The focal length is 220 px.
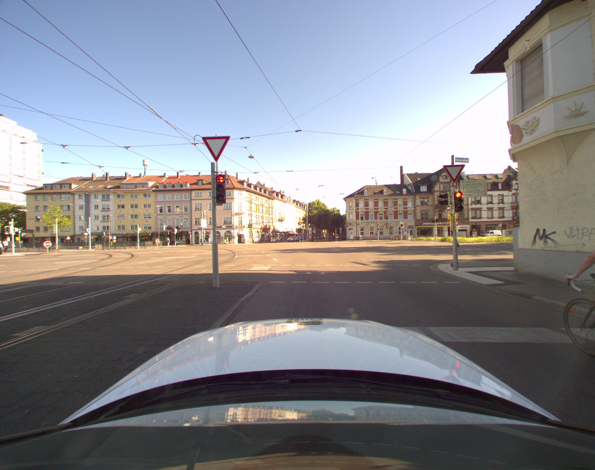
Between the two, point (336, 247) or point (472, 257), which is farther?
point (336, 247)

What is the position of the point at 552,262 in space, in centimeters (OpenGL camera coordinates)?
(734, -83, -652)

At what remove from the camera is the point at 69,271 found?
1021 centimetres

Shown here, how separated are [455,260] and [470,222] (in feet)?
187

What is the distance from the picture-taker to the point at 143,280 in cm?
744

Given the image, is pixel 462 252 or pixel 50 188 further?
pixel 50 188

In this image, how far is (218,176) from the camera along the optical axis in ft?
20.7

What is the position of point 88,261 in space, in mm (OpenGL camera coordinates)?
(-13955, -1830, -14585)

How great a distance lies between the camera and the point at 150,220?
192 feet

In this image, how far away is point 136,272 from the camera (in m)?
9.14

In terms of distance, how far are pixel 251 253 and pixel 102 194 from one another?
64.6 meters

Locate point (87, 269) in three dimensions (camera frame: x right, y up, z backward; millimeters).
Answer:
(-10473, -1709, -10888)

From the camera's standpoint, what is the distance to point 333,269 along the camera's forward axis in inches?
366

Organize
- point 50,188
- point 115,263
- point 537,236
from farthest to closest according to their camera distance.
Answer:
point 50,188 → point 115,263 → point 537,236

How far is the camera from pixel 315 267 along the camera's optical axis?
10131 millimetres

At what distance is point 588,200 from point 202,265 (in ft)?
45.2

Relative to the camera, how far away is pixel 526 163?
7231mm

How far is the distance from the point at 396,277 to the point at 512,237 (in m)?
4.24

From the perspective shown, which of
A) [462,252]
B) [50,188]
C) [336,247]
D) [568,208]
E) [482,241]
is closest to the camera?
[568,208]

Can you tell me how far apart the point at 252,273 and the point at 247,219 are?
54.2 m

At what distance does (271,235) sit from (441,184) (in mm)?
51125

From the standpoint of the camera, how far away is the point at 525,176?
23.9 feet

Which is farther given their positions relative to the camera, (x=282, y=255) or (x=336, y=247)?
(x=336, y=247)
